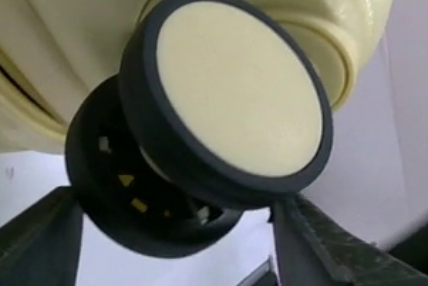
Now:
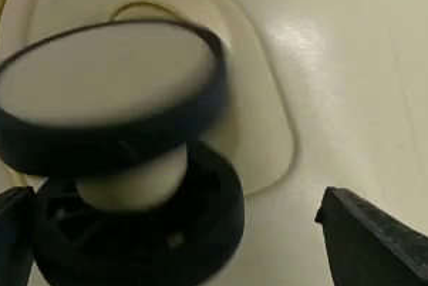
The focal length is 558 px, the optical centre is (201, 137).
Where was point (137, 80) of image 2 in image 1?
out of view
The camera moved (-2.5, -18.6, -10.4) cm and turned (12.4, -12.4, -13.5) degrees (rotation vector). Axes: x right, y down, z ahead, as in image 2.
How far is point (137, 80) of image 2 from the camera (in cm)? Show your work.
In image 1: out of view, so can't triangulate
Depth by eye: about 13.6 cm
